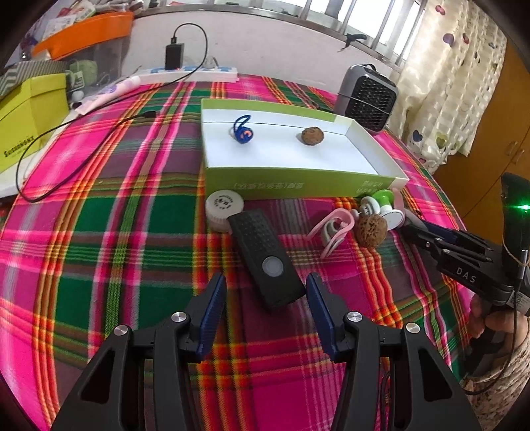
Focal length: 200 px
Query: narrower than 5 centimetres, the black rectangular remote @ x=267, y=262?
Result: Yes.
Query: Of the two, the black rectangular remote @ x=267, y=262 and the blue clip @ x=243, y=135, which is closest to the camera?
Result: black rectangular remote
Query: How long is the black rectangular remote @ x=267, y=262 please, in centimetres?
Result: 6.6
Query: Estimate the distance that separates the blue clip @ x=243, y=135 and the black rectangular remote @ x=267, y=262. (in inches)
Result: 6.1
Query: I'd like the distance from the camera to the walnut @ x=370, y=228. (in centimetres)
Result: 16.1
